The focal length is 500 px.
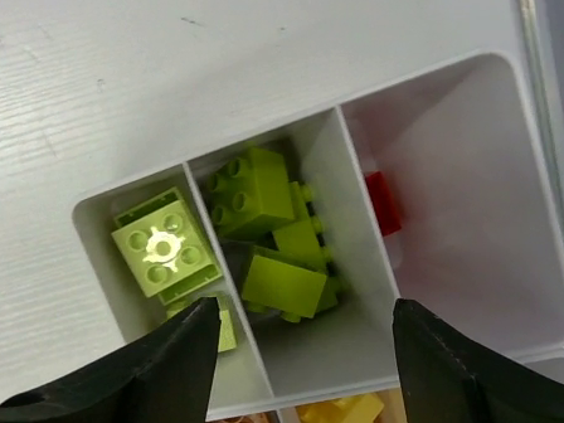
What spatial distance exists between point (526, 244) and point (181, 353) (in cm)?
11.6

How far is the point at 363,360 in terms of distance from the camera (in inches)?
7.08

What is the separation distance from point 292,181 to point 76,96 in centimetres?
11.2

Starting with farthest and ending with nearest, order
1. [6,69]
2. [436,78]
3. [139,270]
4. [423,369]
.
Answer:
[6,69] → [139,270] → [436,78] → [423,369]

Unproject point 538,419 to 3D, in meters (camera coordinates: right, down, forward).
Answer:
(0.028, 0.023, 0.051)

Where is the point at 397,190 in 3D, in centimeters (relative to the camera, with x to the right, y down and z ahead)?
(5.8, -1.0, 25.0)

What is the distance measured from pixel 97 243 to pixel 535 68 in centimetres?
27.0

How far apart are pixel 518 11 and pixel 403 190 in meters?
0.135

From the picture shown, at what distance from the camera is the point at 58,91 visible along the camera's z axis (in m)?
0.244

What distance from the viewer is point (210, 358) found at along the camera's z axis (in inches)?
5.47

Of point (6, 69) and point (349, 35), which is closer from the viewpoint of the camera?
point (6, 69)

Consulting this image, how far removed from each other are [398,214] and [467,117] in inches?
3.68

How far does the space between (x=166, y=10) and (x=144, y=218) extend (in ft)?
0.358

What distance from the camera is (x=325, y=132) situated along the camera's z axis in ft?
0.564

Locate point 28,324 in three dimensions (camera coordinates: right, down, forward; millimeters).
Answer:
(-127, 56, 249)

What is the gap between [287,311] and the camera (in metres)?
0.200

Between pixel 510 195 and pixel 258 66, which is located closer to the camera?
pixel 510 195

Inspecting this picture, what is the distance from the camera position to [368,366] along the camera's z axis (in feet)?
0.575

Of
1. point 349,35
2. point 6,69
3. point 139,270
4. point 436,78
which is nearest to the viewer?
point 436,78

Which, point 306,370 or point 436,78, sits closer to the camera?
point 436,78

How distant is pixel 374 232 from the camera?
6.18 inches

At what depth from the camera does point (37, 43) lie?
9.51 inches

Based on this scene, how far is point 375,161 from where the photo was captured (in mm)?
261
